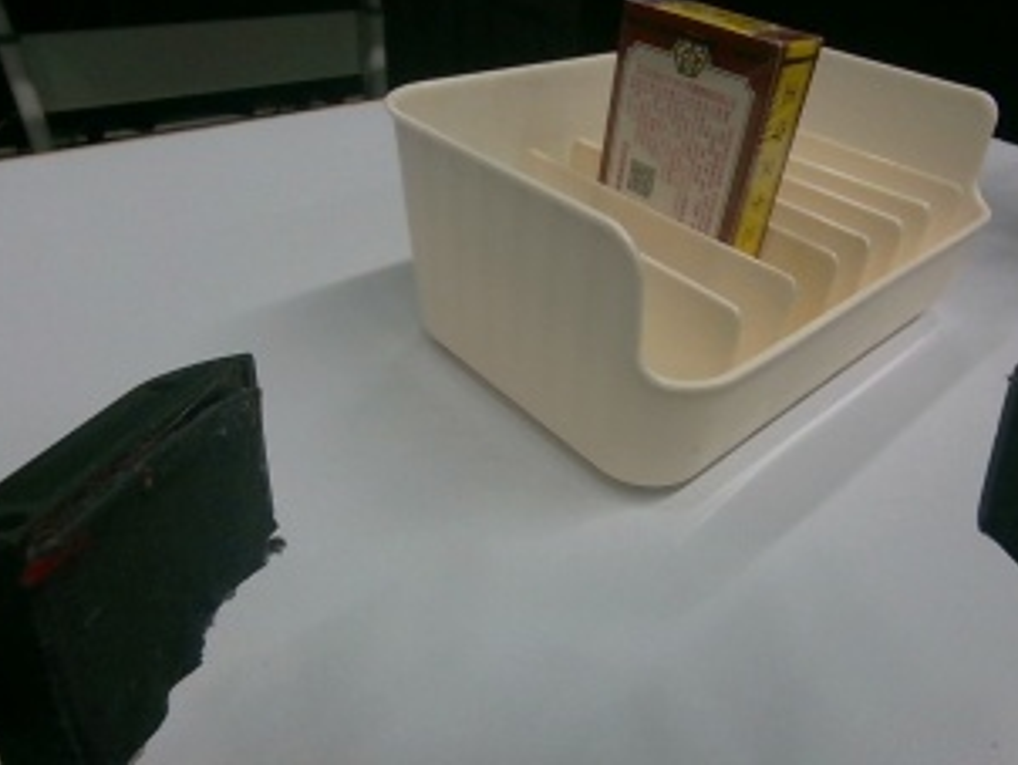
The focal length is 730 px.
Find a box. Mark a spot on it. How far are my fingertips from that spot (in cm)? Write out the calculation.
Where the fingertips would meet: at (618, 409), depth: about 11.4 cm
Box: at (702, 116), depth: about 23.6 cm
Ahead = object depth - fingertip depth = 23.6 - 11.4 = 12.2 cm
Right of the fingertips: about 3.8 cm
Down from the fingertips: about -8.7 cm
Straight-line distance = sqrt(ahead^2 + right^2 + down^2) = sqrt(12.2^2 + 3.8^2 + (-8.7)^2) = 15.5 cm
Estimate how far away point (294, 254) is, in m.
0.34
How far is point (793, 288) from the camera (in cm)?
22.2
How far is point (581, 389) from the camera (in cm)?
21.9
